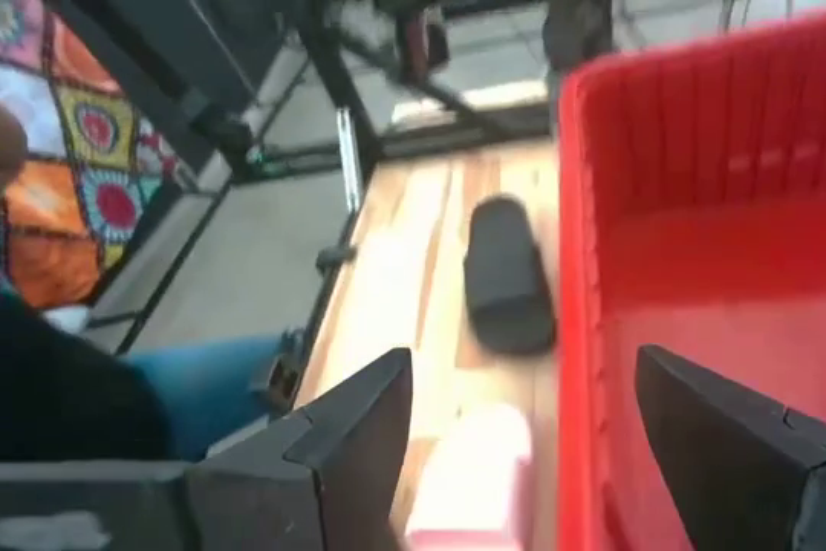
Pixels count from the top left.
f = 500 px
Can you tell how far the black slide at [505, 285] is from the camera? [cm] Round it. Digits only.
53

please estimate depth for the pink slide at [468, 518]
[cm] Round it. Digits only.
39

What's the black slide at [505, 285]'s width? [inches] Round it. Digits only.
3

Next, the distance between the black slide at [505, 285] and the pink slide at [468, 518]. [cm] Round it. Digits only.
23

